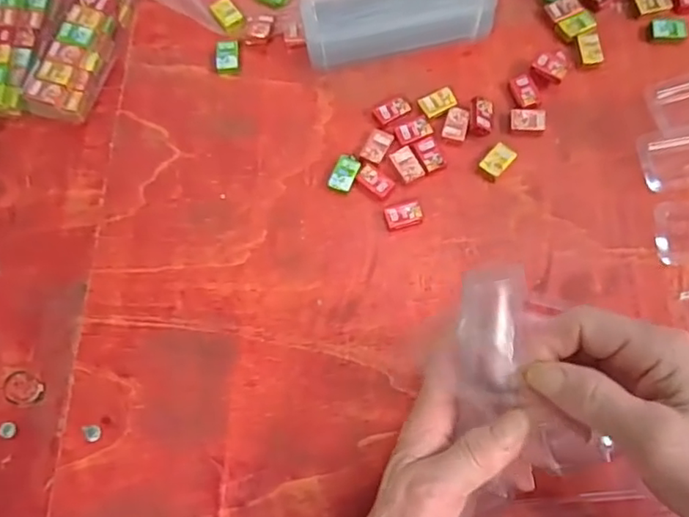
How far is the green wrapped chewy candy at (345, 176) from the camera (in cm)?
42.7
